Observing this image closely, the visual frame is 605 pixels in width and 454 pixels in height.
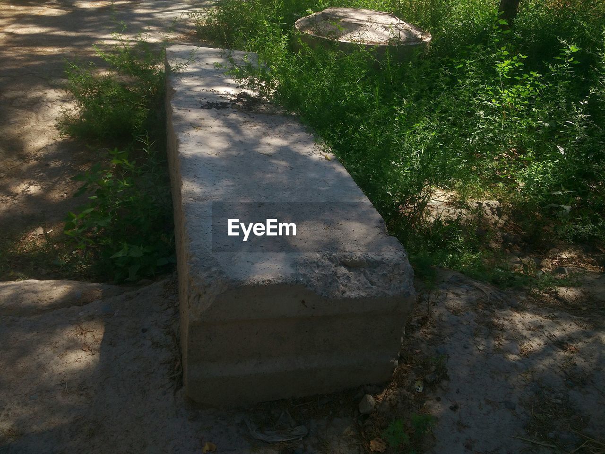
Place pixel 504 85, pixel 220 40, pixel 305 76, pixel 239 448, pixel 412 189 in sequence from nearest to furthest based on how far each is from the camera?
pixel 239 448 → pixel 412 189 → pixel 305 76 → pixel 504 85 → pixel 220 40

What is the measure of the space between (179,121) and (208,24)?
400 cm

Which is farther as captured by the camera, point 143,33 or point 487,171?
point 143,33

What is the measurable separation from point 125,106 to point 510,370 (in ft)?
11.8

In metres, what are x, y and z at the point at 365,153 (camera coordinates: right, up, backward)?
(0.44, 0.51, -3.65)

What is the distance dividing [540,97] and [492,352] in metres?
3.31

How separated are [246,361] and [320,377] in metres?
0.35

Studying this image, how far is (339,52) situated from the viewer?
16.8 feet

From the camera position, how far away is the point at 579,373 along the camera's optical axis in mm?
2375

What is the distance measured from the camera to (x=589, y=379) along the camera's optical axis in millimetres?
2338

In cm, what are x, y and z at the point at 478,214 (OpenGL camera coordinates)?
(129, 9, -383)

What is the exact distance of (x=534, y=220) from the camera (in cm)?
384

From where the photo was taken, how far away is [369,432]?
2193 mm

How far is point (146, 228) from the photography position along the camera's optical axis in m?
3.30

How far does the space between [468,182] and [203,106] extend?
201cm

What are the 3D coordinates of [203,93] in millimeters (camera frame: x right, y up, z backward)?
(-733, 985, -3871)

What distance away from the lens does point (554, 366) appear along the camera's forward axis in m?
2.40

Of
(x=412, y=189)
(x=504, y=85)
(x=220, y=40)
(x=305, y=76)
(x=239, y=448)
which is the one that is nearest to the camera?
(x=239, y=448)

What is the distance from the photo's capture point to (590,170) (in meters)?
4.09

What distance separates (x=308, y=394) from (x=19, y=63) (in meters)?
5.01

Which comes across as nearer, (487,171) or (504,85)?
(487,171)

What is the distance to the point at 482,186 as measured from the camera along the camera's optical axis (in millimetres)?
3992
